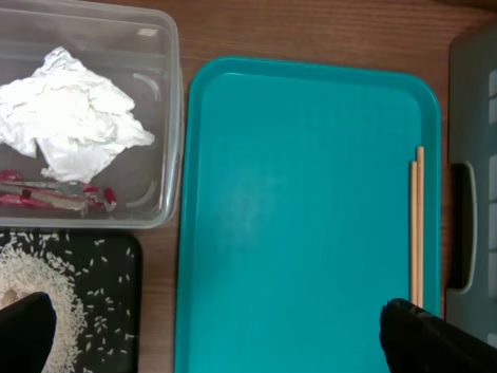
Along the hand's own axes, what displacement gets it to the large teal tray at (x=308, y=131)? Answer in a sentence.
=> In the end effector's own frame, reaching the large teal tray at (x=308, y=131) takes a move of 105 mm to the right, 43 mm down and 325 mm forward.
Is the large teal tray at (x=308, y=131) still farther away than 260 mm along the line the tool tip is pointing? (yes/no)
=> Yes
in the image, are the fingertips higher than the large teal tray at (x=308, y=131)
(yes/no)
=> No.
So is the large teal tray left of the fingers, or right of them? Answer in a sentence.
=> Aligning the TCP with the large teal tray requires a shift to the right.
